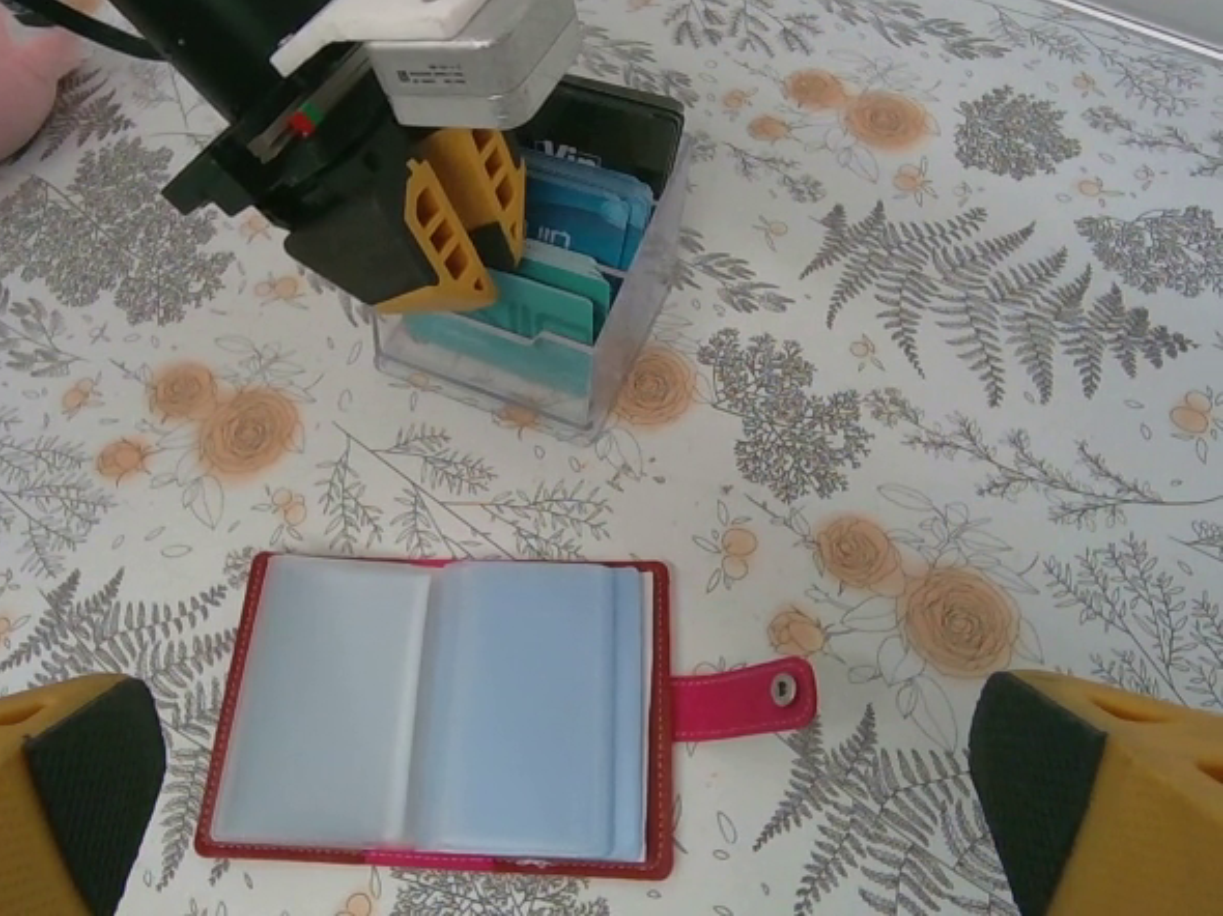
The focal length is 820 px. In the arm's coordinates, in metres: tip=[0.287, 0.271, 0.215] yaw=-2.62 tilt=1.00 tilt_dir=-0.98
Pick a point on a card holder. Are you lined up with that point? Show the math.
Card holder: at (432, 713)
Going straight down, the gripper lands at: (628, 832)
Offset right in the image ≈ -0.066 m
Offset up in the image ≈ 0.038 m
Image right, in the arm's axes = (cos(yaw), sin(yaw)) = (cos(-2.62), sin(-2.62)) = (-0.867, -0.498)
Image up, in the arm's axes = (-sin(yaw), cos(yaw)) = (0.498, -0.867)
Move = offset right × image right + offset up × image up = -0.066 × (-0.867, -0.498) + 0.038 × (0.498, -0.867) = (0.076, 0.000) m
Target = tip + move = (0.287, 0.271) + (0.076, 0.000) = (0.363, 0.271) m
Length of the move = √(0.076² + 0.000²) = 0.076 m
Lined up (within 0.02 m)? 0.076 ≥ 0.02, so no
